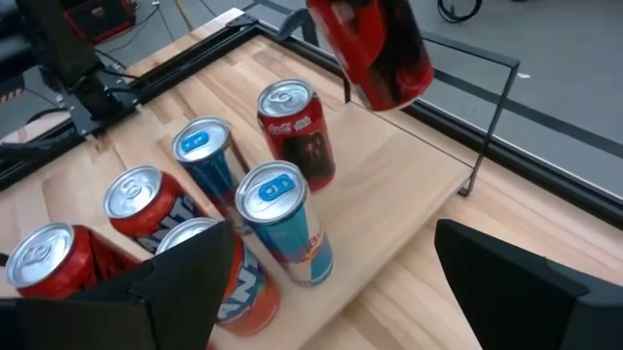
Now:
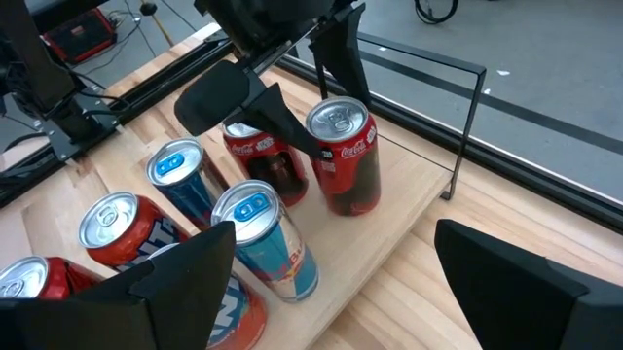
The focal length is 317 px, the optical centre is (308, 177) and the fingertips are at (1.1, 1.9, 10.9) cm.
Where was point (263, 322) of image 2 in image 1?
[276, 303]
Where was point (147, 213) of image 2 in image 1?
[170, 188]
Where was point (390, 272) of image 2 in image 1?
[403, 264]
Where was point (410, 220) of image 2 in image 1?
[426, 213]
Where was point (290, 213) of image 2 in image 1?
[313, 196]
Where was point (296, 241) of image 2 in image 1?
[316, 225]
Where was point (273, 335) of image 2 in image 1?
[284, 317]
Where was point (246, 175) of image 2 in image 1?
[276, 155]
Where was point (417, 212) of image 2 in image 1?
[434, 206]
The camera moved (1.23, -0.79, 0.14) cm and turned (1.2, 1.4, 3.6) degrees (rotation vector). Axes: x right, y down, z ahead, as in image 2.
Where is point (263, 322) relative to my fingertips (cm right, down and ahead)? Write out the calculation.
Same point in image 1: (276, 303)
Lens distortion: small
Without the rotation = (276, 303) rotated by (-1.2, -1.4, -3.6) degrees = (276, 313)
Parallax in x = 276 − 263 = 13 px
Pixels from centre = 276 − 308 = -32 px
Depth = (focal length × move right − pixels from centre × move ahead) / parallax = (317 × 1.23 − (-32) × 0.14) / 13 = (389.91 − (-4.48)) / 13 = 394.39 / 13 = 30.3 cm
Right of the camera = (x − centre x) × depth / focal length = (263 − 308) × 30.3 / 317 = -4.3 cm
Down from the camera = (y − centre y) × depth / focal length = (322 − 177) × 30.3 / 317 = 13.9 cm
From the fingertips = (right, down, depth) − fingertips = (-4.3, 13.9, 30.3) − (1.1, 1.9, 10.9) = (-5.4, 12.0, 19.4) cm
Between the fingers? no
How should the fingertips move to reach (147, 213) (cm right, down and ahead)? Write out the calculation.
Same point in image 1: (170, 188)
Lens distortion: small
Without the rotation = (170, 188) rotated by (-1.2, -1.4, -3.6) degrees = (162, 204)
Parallax in x = 162 − 147 = 15 px
Pixels from centre = 162 − 308 = -146 px
Depth = (focal length × move right − pixels from centre × move ahead) / parallax = (317 × 1.23 − (-146) × 0.14) / 15 = (389.91 − (-20.44)) / 15 = 410.35 / 15 = 27.4 cm
Right of the camera = (x − centre x) × depth / focal length = (147 − 308) × 27.4 / 317 = -13.9 cm
Down from the camera = (y − centre y) × depth / focal length = (213 − 177) × 27.4 / 317 = 3.1 cm
From the fingertips = (right, down, depth) − fingertips = (-13.9, 3.1, 27.4) − (1.1, 1.9, 10.9) = (-15.0, 1.2, 16.5) cm
Between the fingers? no
